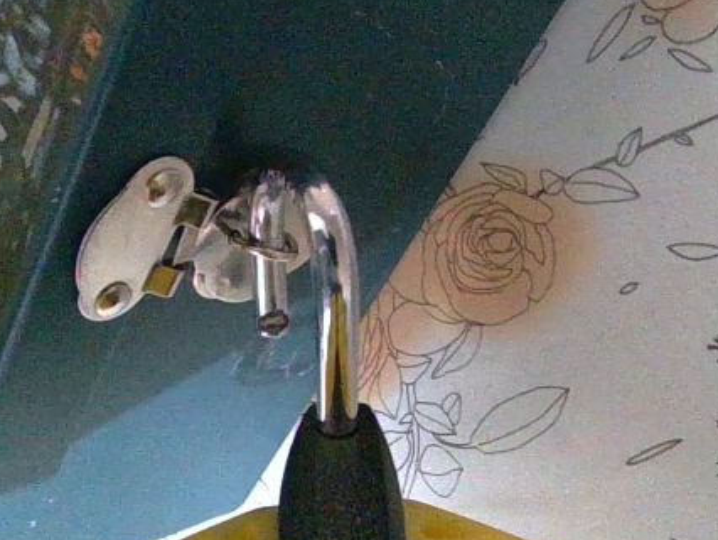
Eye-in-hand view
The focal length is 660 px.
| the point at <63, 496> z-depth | 98 mm |
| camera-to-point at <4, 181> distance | 71 mm |
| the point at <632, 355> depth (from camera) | 108 mm |
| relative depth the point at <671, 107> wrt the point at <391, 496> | 32 mm |
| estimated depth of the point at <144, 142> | 67 mm |
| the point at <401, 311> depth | 132 mm |
